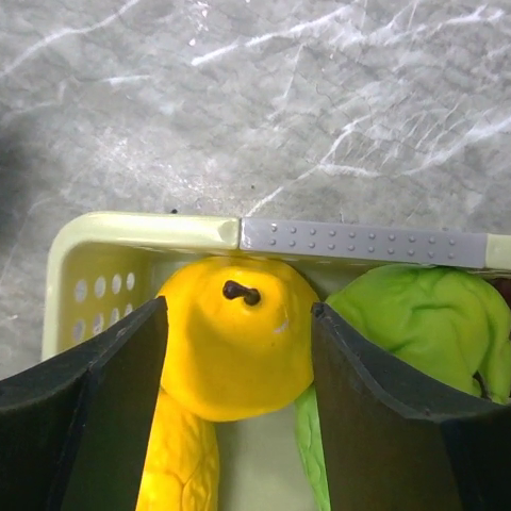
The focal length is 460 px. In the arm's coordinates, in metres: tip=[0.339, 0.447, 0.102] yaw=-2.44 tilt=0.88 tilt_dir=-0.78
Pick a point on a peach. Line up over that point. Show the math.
Peach: pixel (236, 346)
Going straight down, the gripper lands at: (237, 310)
Gap right in the image ≈ -0.001 m
Gap up in the image ≈ -0.012 m
Image right, in the arm's axes = (cos(yaw), sin(yaw)) = (cos(-2.44), sin(-2.44)) = (-0.764, -0.645)
Image up, in the arm's axes = (-sin(yaw), cos(yaw)) = (0.645, -0.764)
Move = gap right × image right + gap up × image up = -0.001 × (-0.764, -0.645) + (-0.012) × (0.645, -0.764) = (-0.007, 0.010) m
New position = tip + move = (0.339, 0.447) + (-0.007, 0.010) = (0.332, 0.457) m
Length of the move = √((-0.007)² + 0.010²) = 0.012 m
Lined up before moving (within 0.02 m)? 0.012 < 0.02, so yes
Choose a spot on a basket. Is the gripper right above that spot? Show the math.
Basket: pixel (146, 229)
Going straight down, the gripper lands at: (237, 310)
Gap right in the image ≈ -0.031 m
Gap up in the image ≈ 0.027 m
Image right, in the arm's axes = (cos(yaw), sin(yaw)) = (cos(-2.44), sin(-2.44)) = (-0.764, -0.645)
Image up, in the arm's axes = (-sin(yaw), cos(yaw)) = (0.645, -0.764)
Move = gap right × image right + gap up × image up = -0.031 × (-0.764, -0.645) + 0.027 × (0.645, -0.764) = (0.041, -0.001) m
New position = tip + move = (0.339, 0.447) + (0.041, -0.001) = (0.380, 0.446) m
Length of the move = √(0.041² + (-0.001)²) = 0.041 m
Lined up (within 0.02 m)? 0.041 ≥ 0.02, so no
